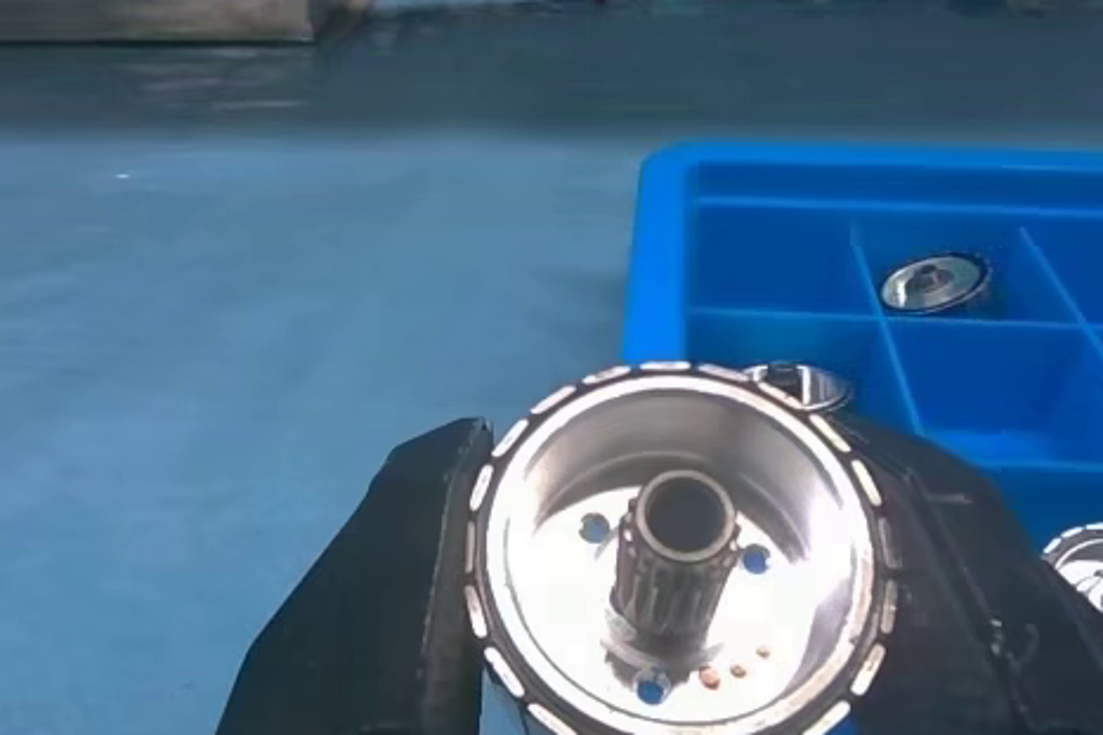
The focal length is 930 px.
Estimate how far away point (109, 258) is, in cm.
37.5
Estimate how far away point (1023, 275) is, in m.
0.267
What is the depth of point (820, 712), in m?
0.076
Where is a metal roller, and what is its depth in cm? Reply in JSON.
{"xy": [676, 596], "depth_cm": 8.0}
